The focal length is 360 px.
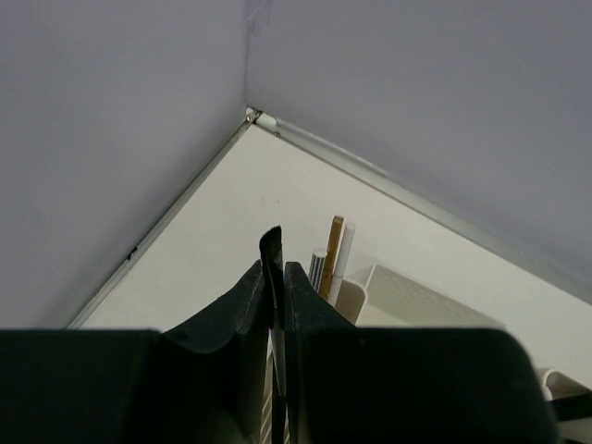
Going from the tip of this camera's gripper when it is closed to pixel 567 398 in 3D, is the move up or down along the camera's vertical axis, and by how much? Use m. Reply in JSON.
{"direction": "down", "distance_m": 0.093}

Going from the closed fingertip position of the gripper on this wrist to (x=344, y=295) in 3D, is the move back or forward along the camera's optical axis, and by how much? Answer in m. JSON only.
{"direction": "forward", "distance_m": 0.112}

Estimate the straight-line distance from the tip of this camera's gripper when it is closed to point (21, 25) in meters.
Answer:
0.212

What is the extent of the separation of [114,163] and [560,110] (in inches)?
15.67

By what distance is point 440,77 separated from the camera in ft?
1.089

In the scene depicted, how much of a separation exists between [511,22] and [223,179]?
31.5 cm

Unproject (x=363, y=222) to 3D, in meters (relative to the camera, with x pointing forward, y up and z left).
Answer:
(0.430, 0.006, -0.084)

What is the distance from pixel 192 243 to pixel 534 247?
1.350ft

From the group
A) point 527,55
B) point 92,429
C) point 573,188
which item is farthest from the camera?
point 573,188

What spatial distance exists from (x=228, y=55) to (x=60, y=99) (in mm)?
219

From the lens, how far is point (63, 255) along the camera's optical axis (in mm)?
343

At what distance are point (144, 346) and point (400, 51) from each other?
36.1 cm

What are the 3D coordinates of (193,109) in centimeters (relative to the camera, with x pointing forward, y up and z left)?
(41.8, 13.7, 11.5)

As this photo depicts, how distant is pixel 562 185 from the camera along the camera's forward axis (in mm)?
354

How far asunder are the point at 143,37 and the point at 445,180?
35.2 centimetres

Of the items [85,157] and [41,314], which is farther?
[41,314]

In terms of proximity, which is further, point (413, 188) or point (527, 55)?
point (413, 188)

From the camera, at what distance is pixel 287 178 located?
0.445m

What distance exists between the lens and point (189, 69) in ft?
1.219

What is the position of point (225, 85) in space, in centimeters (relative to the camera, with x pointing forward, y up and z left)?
(45.4, 17.9, 8.5)

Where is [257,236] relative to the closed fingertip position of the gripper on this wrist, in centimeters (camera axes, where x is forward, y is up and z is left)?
(25.9, 0.7, 3.4)

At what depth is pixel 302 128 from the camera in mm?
492

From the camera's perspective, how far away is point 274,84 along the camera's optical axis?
0.453m

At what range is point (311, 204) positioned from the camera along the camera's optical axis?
433mm

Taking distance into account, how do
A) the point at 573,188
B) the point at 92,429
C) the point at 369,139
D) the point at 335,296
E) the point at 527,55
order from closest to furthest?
the point at 92,429
the point at 335,296
the point at 527,55
the point at 573,188
the point at 369,139

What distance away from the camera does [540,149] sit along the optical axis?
13.21 inches

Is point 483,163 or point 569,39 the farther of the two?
point 483,163
